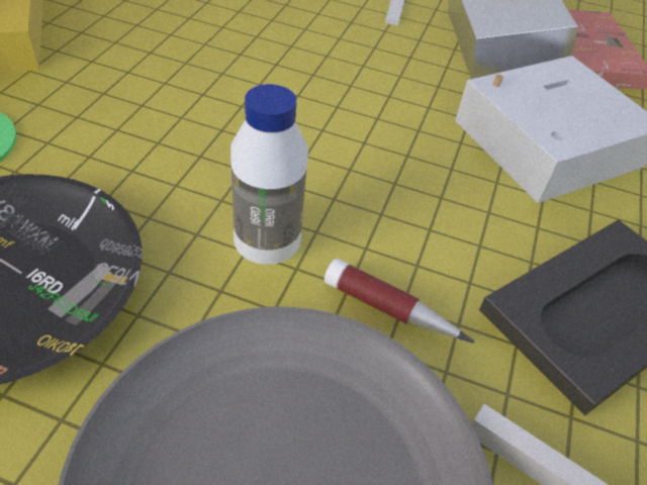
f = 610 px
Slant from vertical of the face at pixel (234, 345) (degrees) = 61
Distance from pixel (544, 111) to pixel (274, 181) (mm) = 260
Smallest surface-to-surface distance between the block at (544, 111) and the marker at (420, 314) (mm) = 157
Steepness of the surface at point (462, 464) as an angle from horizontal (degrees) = 35
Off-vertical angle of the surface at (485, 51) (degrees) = 0
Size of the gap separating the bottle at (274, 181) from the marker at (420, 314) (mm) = 31
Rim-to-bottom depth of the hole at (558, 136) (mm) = 4
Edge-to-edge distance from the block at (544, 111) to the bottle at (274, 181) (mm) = 191
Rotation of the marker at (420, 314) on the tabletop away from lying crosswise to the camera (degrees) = 30
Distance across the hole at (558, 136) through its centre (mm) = 11
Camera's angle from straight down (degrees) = 43
